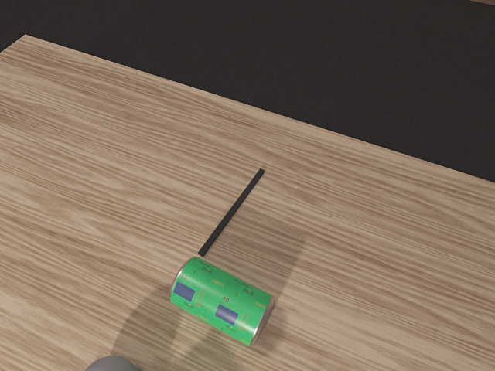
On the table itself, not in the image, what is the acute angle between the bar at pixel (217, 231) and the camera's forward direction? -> around 30°
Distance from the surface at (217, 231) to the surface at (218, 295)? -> around 5.1 inches
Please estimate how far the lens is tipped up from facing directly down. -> around 34°
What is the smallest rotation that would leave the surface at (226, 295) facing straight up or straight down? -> around 2°
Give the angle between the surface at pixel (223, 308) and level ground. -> around 27°
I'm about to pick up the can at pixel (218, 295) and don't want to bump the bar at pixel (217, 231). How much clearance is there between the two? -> around 0.9 inches
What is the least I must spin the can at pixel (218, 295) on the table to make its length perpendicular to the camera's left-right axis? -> around 64°
